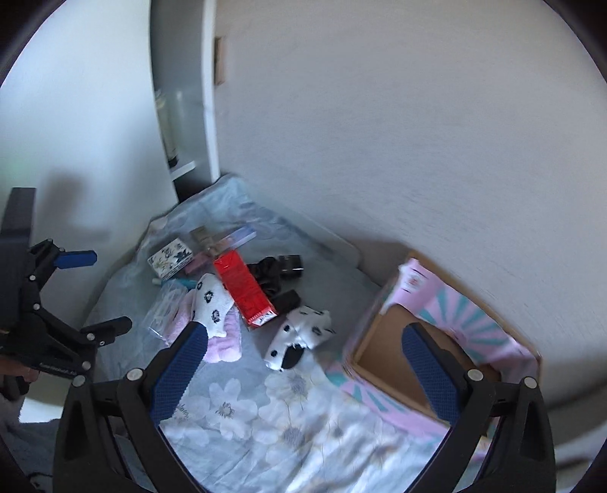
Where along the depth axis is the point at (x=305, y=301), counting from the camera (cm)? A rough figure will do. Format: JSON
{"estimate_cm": 34}

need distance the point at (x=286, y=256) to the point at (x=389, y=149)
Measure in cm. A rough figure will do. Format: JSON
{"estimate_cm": 21}

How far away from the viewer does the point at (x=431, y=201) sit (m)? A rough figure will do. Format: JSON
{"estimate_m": 0.23}

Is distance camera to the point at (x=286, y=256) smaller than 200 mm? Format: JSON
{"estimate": false}

